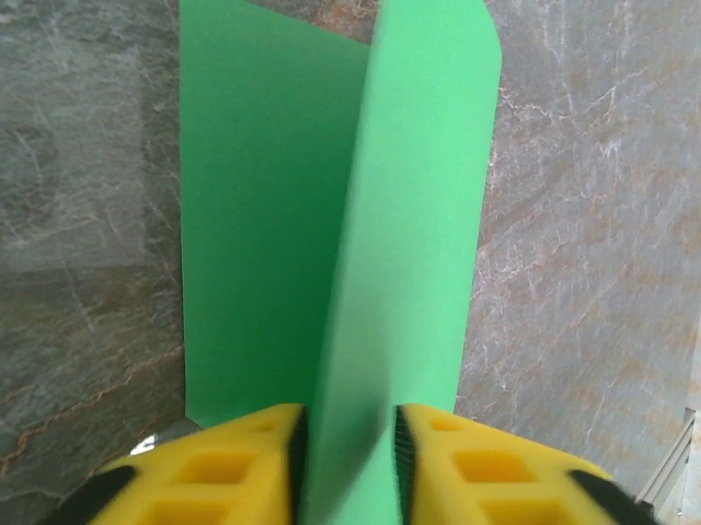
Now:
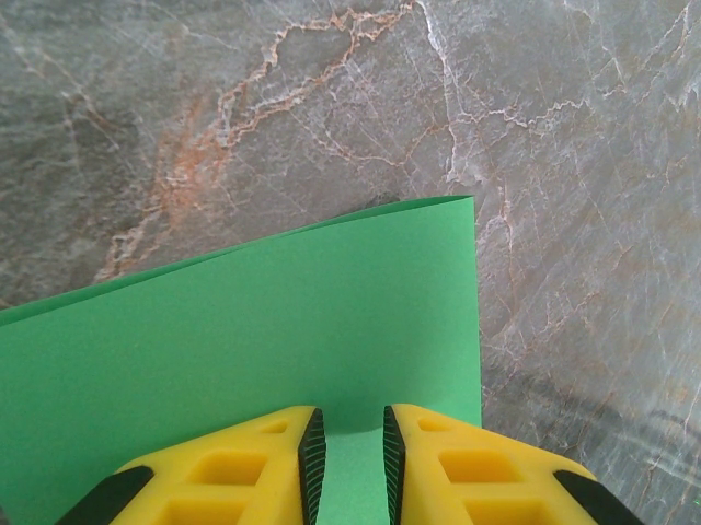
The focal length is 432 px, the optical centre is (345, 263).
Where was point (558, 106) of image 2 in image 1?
[532, 106]
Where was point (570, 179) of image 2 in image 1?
[533, 163]
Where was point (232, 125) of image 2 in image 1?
[361, 6]
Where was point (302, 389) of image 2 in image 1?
moved
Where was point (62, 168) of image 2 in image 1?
out of view
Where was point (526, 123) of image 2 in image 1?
[513, 106]
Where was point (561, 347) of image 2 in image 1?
[512, 293]
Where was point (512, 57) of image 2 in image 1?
[511, 57]
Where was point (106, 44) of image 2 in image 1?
out of view
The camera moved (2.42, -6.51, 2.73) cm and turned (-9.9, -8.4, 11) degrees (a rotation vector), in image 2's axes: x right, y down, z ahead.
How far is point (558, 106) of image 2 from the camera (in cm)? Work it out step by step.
In image 1: (532, 106)
Lens distortion: small
Without the rotation = (532, 106) rotated by (9.9, 8.4, -11) degrees = (587, -49)
Shift in y = -49 - 106 = -155 px
Pixels from centre = -49 - 263 = -312 px
Depth = (focal length * move down - pixels from centre * move ahead) / shift = (432 * (-6.51) - (-312) * 2.73) / (-155) = (-2812.32 - (-851.76)) / (-155) = -1960.56 / (-155) = 12.6 cm
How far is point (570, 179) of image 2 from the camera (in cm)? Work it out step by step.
In image 1: (533, 163)
Lens distortion: small
Without the rotation = (533, 163) rotated by (9.9, 8.4, -11) degrees = (596, 22)
Shift in y = 22 - 179 = -157 px
Pixels from centre = 22 - 263 = -241 px
Depth = (focal length * move down - pixels from centre * move ahead) / shift = (432 * (-6.51) - (-241) * 2.73) / (-157) = (-2812.32 - (-657.93)) / (-157) = -2154.39 / (-157) = 13.7 cm
